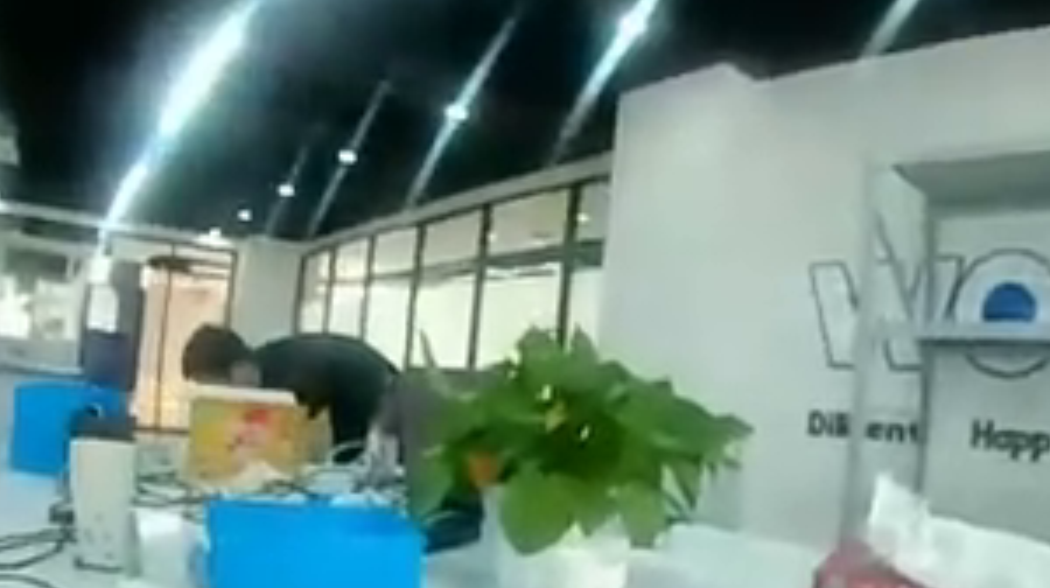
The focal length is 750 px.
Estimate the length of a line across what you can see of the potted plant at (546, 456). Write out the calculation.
True size ≈ 28.3 cm
Edges: (455, 393), (659, 534)
Size in the image = √((659 − 455)² + (534 − 393)²) = 248 px
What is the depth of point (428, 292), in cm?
591.0
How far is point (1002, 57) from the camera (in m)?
2.589
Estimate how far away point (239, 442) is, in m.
1.252
